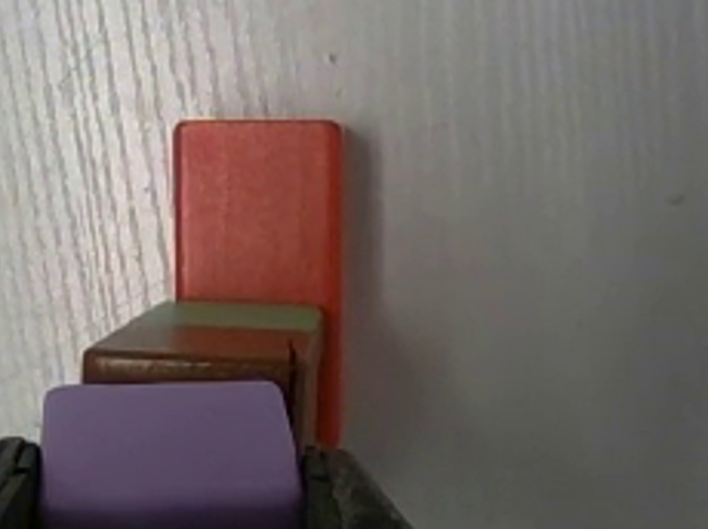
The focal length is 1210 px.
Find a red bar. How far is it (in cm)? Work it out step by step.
Location: (260, 182)
Opposite edges: (176, 282), (340, 282)
Apparent size = 340 - 176 = 164 px
True size ≈ 2.9 cm
Distance = focal length · true size / apparent size = 1210 · 2.9 / 164 = 21.4 cm
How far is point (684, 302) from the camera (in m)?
0.234
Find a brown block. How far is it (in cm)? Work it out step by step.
Location: (177, 342)
Opposite edges: (84, 359), (317, 377)
Apparent size = √((317 - 84)² + (377 - 359)²) = 234 px
True size ≈ 3.2 cm
Distance = focal length · true size / apparent size = 1210 · 3.2 / 234 = 16.5 cm
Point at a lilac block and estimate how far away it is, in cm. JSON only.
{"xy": [170, 505], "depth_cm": 13.2}
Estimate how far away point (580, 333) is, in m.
0.238
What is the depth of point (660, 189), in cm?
23.2
